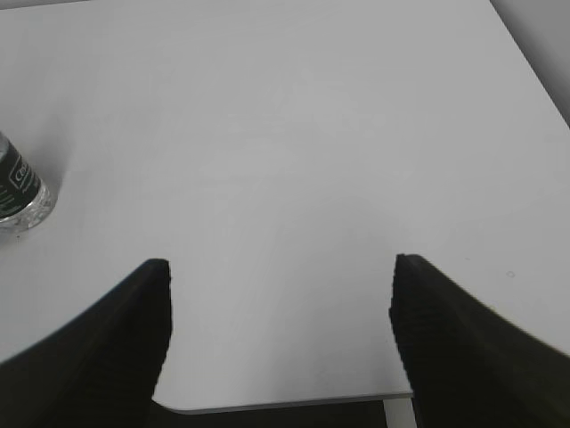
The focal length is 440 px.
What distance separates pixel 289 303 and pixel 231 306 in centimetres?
4.8

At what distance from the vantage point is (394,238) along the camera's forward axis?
389 mm

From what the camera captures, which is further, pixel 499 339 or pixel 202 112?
pixel 202 112

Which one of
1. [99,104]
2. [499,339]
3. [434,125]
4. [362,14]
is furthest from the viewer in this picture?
[362,14]

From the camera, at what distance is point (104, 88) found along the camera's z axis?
0.53m

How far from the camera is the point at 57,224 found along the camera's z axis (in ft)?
1.38

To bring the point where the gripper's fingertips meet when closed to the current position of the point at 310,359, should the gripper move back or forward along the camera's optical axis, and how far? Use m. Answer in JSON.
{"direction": "forward", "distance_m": 0.210}

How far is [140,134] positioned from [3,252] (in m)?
0.17

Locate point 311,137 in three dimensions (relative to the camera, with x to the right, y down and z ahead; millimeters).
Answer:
(26, -64, 468)

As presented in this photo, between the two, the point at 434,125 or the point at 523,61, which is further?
the point at 523,61

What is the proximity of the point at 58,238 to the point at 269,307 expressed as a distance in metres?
0.21

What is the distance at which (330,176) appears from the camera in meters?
0.43

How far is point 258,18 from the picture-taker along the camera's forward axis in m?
0.60

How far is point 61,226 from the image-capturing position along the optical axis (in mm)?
418

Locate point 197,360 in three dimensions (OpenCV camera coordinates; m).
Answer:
(-0.069, 0.124, 0.336)

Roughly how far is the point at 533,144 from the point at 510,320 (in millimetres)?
197

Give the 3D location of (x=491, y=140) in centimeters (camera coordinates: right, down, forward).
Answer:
(20.9, -5.9, 45.1)

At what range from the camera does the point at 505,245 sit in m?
0.38

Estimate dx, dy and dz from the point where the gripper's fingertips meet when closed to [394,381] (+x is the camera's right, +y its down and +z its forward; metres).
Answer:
(0.079, 0.107, 0.198)

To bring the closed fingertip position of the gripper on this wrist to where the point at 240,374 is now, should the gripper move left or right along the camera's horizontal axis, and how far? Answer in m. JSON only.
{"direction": "left", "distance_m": 0.033}

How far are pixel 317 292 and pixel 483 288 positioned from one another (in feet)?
0.44

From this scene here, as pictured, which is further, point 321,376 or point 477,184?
point 477,184

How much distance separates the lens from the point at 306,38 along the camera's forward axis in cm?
57.2

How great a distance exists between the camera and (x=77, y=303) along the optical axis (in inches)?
14.54

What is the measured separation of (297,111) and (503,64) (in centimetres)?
25.3

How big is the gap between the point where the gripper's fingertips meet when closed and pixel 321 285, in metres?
0.25

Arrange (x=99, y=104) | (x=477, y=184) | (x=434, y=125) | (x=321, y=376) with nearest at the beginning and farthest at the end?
(x=321, y=376), (x=477, y=184), (x=434, y=125), (x=99, y=104)
